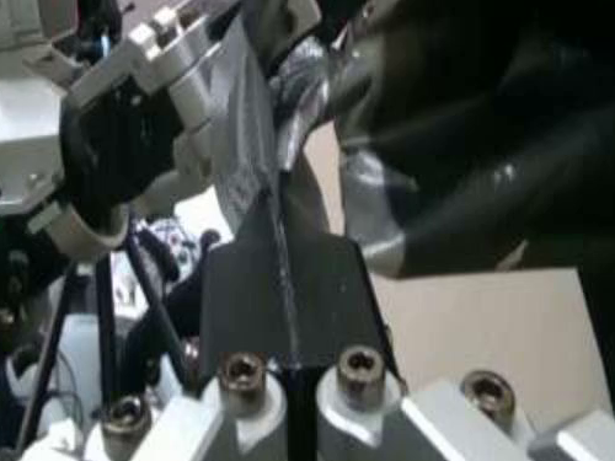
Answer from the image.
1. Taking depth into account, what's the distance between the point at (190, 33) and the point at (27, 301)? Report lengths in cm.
My estimate is 9.7 centimetres.
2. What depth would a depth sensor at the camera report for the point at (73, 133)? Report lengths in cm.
Approximately 18.7 centimetres.
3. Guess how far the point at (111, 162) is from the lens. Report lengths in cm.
Approximately 19.9 centimetres.
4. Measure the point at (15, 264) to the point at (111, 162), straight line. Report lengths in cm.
roughly 4.8 centimetres
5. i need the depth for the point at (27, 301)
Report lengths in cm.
Maybe 21.4 centimetres.
